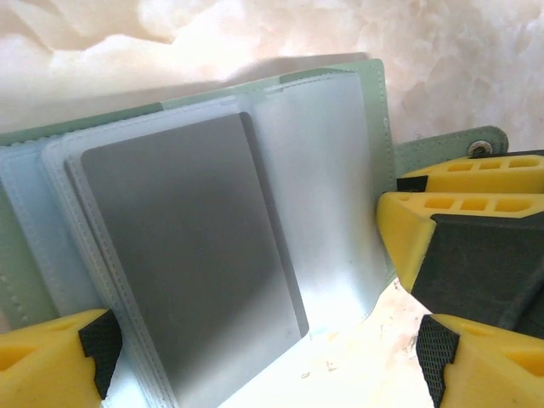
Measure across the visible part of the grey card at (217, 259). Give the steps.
Physical size ≈ 5.3 cm
Edge pixels: (129, 284), (283, 241)
Size in the image = sqrt((283 - 129)^2 + (284 - 241)^2) = 160 px
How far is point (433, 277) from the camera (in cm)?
12.3
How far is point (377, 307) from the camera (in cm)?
16.9
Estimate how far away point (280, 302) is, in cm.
12.3
